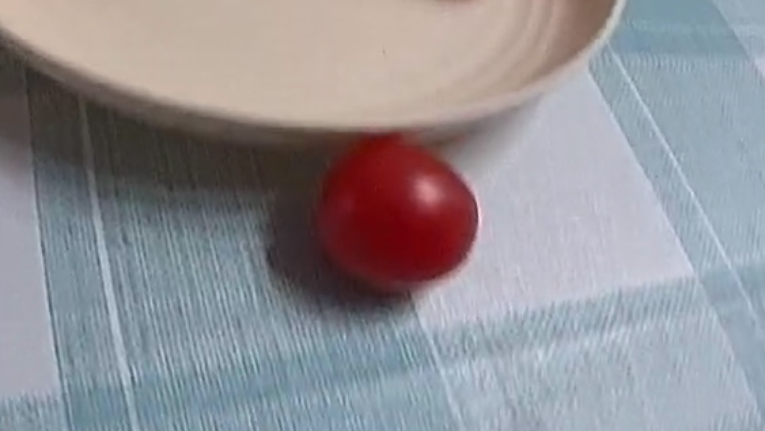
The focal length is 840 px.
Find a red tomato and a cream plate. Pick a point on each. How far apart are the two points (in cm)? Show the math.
Red tomato: pixel (394, 212), depth ≈ 17.2 cm
Cream plate: pixel (169, 10), depth ≈ 21.9 cm
Difference across the image ≈ 8.3 cm
Depth difference = 21.9 - 17.2 = 4.7 cm
Distance = √(difference across the image² + depth difference²) = √(8.3² + 4.7²) = 9.5 cm
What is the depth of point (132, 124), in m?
0.20
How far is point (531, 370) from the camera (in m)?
0.19
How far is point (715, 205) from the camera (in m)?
0.24
